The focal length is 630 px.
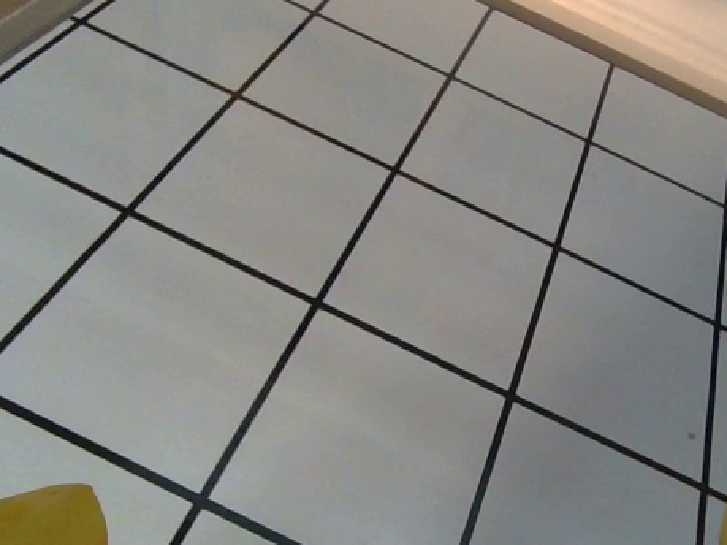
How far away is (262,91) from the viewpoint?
1.201ft

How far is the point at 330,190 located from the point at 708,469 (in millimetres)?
231

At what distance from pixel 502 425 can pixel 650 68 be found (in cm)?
33.5

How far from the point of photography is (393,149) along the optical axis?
1.183ft

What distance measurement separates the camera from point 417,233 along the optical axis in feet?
1.077

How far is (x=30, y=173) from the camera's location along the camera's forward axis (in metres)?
0.303

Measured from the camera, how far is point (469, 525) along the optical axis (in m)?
0.248

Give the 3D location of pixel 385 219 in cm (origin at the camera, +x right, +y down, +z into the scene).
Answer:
(1.2, -2.8, 33.0)

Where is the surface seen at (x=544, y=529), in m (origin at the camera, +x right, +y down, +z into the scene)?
(0.075, 0.107, 0.252)

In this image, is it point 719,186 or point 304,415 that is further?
point 719,186

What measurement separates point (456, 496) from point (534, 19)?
0.372 metres

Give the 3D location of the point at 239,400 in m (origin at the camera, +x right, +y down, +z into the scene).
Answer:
(-0.050, 0.053, 0.260)

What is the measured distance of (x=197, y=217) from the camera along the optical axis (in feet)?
1.008

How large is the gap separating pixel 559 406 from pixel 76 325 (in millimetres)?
215

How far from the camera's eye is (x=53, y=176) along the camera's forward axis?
1.000 feet

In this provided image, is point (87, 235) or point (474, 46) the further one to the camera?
point (474, 46)

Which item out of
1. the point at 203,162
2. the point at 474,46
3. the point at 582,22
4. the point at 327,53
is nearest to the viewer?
the point at 203,162

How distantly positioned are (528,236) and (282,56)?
184 millimetres

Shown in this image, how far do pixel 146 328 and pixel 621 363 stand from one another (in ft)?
0.741

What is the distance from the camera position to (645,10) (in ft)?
1.465

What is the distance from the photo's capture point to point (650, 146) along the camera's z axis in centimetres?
41.1

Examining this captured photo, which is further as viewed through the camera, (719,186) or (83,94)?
(719,186)

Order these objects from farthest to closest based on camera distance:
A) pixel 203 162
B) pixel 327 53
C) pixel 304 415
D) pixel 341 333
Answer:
pixel 327 53 > pixel 203 162 > pixel 341 333 > pixel 304 415
